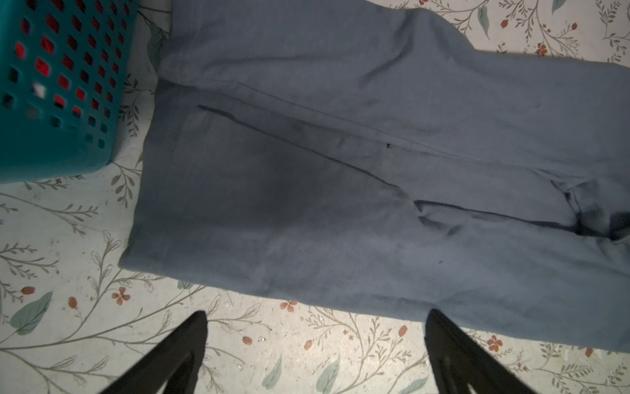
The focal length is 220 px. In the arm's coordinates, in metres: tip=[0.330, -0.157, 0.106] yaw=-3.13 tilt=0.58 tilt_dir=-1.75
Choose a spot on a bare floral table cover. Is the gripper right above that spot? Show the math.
Bare floral table cover: pixel (86, 314)
Where the gripper would land: (300, 275)
Gap right in the picture ≈ -0.161 m
Gap up in the picture ≈ -0.022 m
Picture right, in the arm's axes = (cos(yaw), sin(yaw)) = (cos(-3.13), sin(-3.13)) = (-1.000, -0.012)
Picture up, in the arm's axes = (-sin(yaw), cos(yaw)) = (0.012, -1.000)
Move = gap right × picture right + gap up × picture up = -0.161 × (-1.000, -0.012) + (-0.022) × (0.012, -1.000) = (0.161, 0.024) m
Goal = tip + move = (0.330, -0.157) + (0.161, 0.024) = (0.491, -0.133) m
Distance to move = √(0.161² + 0.024²) = 0.163 m
Lined up (within 0.02 m)? 0.163 ≥ 0.02, so no
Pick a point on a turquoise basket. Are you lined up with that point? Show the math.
Turquoise basket: pixel (64, 41)
Where the gripper would land: (300, 275)
Gap right in the picture ≈ -0.127 m
Gap up in the picture ≈ 0.128 m
Picture right, in the arm's axes = (cos(yaw), sin(yaw)) = (cos(-3.13), sin(-3.13)) = (-1.000, -0.012)
Picture up, in the arm's axes = (-sin(yaw), cos(yaw)) = (0.012, -1.000)
Move = gap right × picture right + gap up × picture up = -0.127 × (-1.000, -0.012) + 0.128 × (0.012, -1.000) = (0.129, -0.126) m
Goal = tip + move = (0.330, -0.157) + (0.129, -0.126) = (0.459, -0.283) m
Distance to move = √(0.129² + (-0.126)²) = 0.180 m
Lined up (within 0.02 m)? 0.180 ≥ 0.02, so no
